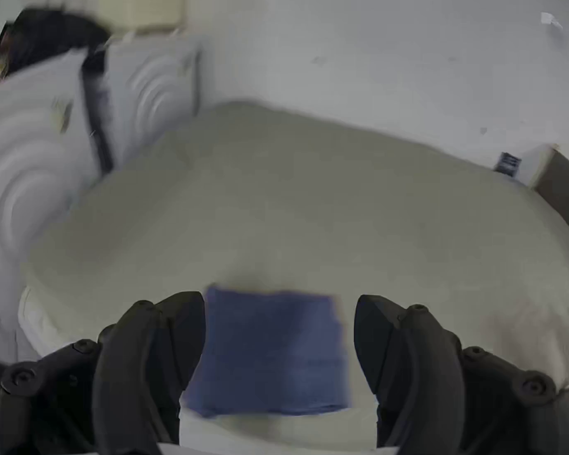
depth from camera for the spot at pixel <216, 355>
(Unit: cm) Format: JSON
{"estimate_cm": 28.9}
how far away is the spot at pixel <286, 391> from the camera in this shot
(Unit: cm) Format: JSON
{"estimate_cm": 26.6}
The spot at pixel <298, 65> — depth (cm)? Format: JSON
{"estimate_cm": 93.4}
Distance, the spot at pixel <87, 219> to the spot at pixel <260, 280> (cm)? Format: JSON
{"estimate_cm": 41.0}
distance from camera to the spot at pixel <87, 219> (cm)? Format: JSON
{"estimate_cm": 40.5}
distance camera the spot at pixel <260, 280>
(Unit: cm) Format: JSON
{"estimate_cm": 38.9}
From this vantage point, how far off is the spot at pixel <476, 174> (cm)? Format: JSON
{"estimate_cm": 87.5}
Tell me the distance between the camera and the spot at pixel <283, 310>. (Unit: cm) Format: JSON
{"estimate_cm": 35.5}
